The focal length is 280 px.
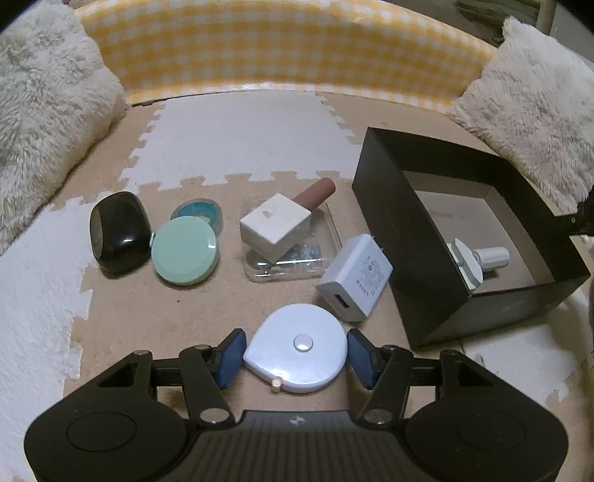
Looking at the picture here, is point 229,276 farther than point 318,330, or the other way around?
point 229,276

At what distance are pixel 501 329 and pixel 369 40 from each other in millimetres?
487

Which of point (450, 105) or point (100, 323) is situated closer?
point (100, 323)

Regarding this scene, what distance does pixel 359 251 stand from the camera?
6.44 inches

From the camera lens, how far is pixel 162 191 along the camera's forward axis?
24.0 centimetres

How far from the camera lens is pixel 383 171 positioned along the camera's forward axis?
0.639 feet

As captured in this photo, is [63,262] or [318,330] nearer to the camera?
[318,330]

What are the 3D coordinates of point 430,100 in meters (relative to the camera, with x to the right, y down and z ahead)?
(0.301, -0.382, 0.481)

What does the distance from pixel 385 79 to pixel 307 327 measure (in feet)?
1.748

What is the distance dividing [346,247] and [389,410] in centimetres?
12.1

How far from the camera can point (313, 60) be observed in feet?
1.280

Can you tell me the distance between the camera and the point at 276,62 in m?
0.387

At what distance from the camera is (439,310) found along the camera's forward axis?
13.8 cm

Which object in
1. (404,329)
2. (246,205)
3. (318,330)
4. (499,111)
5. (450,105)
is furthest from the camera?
(450,105)

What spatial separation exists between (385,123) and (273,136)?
0.203 m

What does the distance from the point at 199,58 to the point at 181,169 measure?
0.905ft

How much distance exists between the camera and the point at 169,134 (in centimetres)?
31.1

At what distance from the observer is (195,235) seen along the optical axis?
182 millimetres

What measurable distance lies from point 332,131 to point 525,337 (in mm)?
337

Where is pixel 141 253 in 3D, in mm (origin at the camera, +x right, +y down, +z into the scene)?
(-114, -12, 181)

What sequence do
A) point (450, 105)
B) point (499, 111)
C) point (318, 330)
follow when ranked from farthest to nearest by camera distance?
point (450, 105), point (499, 111), point (318, 330)

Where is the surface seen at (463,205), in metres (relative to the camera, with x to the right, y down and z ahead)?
(0.194, -0.075, 0.272)

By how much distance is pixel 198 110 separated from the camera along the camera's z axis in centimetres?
36.2
